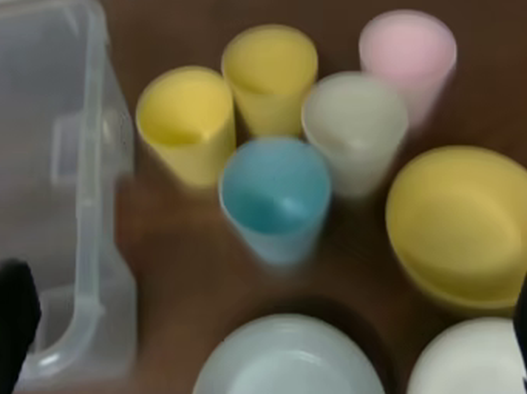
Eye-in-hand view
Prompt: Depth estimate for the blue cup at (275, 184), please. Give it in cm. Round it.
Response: roughly 38 cm

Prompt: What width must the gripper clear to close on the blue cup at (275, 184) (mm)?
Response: roughly 72 mm

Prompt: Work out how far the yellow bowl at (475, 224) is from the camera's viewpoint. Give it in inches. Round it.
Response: roughly 16 in

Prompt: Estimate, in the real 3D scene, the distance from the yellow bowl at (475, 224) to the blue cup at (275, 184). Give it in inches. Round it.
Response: roughly 6 in

